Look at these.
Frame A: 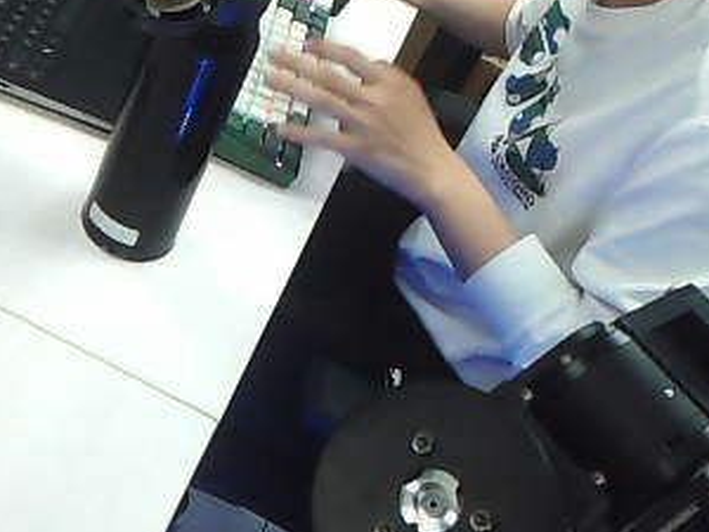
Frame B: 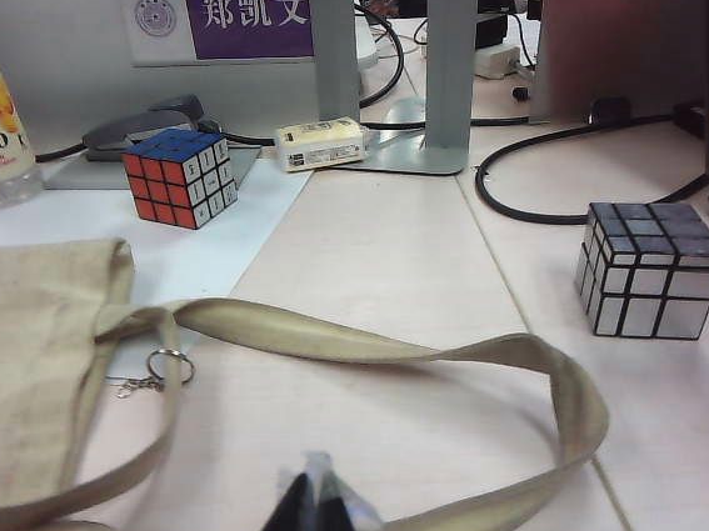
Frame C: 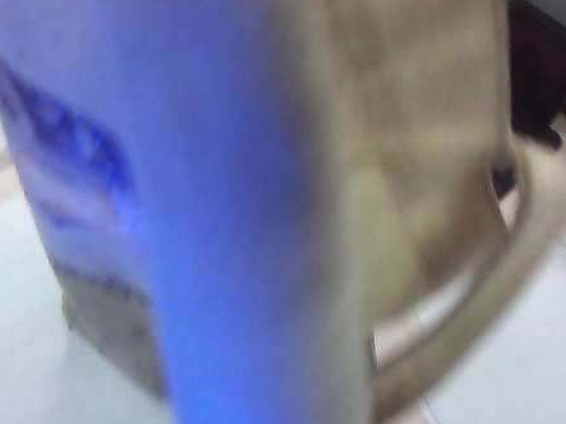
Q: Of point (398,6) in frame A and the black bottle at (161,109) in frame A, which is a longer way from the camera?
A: Of point (398,6) in frame A and the black bottle at (161,109) in frame A, the one sitting further away is point (398,6) in frame A.
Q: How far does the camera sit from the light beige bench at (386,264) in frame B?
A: As far as I can tell, the light beige bench at (386,264) in frame B is 15.7 in from the camera.
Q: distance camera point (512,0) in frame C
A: The estimated depth of point (512,0) in frame C from the camera is 19.4 in.
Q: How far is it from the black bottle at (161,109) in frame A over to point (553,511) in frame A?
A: From the black bottle at (161,109) in frame A to point (553,511) in frame A it is 19.9 in.
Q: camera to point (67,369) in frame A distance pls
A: Seen from the camera, point (67,369) in frame A lies at a depth of 27.9 in.
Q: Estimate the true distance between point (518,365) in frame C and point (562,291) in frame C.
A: The straight-line distance between point (518,365) in frame C and point (562,291) in frame C is 3.0 in.
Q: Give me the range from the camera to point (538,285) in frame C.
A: From where the picture was taken, point (538,285) in frame C is about 18.0 in away.
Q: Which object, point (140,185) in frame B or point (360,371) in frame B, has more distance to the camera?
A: Looking at point (140,185) in frame B and point (360,371) in frame B, the one further back is point (140,185) in frame B.
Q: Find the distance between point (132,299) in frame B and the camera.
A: Measured from the camera, point (132,299) in frame B is 14.9 in away.
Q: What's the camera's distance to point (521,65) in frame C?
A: The picture puts point (521,65) in frame C at a depth of 20.2 in.
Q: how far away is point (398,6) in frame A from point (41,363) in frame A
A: The distance from point (41,363) in frame A to point (398,6) in frame A is 27.4 in.
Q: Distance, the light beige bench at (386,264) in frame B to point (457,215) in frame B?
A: The direct distance between the light beige bench at (386,264) in frame B and point (457,215) in frame B works out to 3.5 in.
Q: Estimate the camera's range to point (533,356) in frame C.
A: The depth of point (533,356) in frame C is 16.8 in.
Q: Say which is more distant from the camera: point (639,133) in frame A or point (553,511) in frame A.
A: Comparing point (553,511) in frame A and point (639,133) in frame A, the more distant object is point (639,133) in frame A.
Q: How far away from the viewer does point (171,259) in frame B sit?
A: The camera sees point (171,259) in frame B at a depth of 16.5 in.
